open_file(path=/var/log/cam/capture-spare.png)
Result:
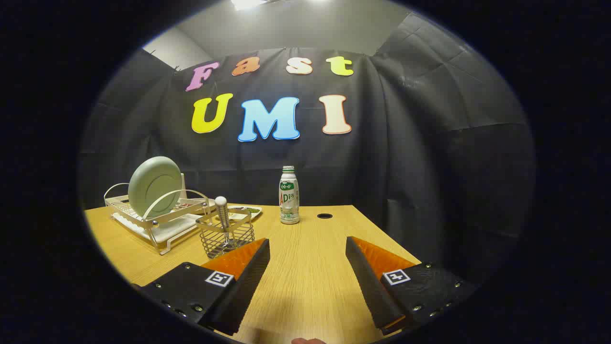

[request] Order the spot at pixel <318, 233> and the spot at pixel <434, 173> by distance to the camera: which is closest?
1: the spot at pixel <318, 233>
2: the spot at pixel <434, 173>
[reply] 1
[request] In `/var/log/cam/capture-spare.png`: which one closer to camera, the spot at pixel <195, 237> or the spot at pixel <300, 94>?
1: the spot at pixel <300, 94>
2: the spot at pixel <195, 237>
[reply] 2
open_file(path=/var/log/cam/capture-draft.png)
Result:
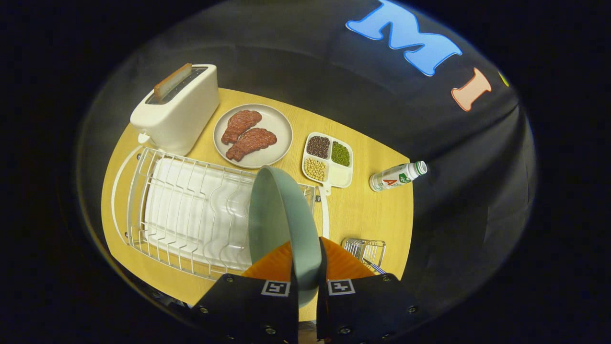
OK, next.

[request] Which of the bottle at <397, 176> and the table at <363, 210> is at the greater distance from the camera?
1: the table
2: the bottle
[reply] 1
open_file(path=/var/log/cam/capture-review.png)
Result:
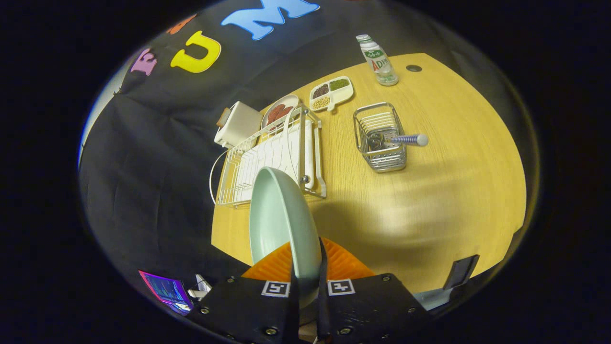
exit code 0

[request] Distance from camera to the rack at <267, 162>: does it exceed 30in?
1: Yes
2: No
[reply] 2
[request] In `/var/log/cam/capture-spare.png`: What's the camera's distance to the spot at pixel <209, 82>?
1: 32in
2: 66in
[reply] 1
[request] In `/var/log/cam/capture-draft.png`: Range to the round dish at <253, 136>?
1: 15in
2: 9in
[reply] 1
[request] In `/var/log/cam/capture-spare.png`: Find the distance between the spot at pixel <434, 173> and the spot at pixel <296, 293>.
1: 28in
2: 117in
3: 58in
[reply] 1
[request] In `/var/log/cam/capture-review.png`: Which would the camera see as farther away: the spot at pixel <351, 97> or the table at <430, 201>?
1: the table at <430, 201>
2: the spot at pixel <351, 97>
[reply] 2
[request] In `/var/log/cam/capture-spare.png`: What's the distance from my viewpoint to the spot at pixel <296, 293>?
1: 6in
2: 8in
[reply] 1
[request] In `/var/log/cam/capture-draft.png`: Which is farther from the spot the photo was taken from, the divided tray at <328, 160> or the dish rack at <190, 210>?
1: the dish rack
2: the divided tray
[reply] 2
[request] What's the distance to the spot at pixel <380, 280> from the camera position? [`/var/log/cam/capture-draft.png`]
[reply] 2in
